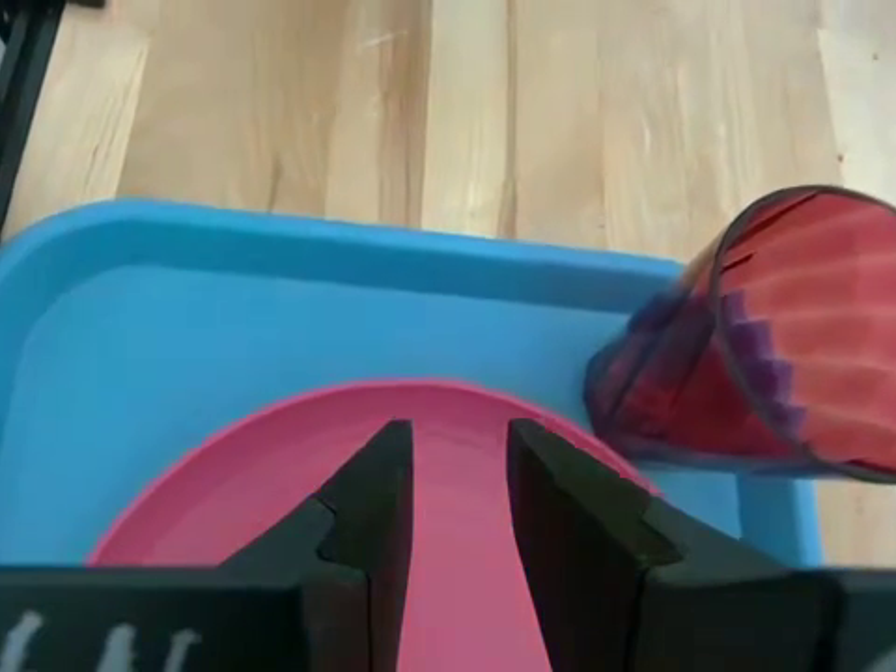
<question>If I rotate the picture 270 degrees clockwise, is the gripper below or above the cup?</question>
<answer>below</answer>
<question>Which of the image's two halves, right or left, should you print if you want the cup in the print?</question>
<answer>right</answer>
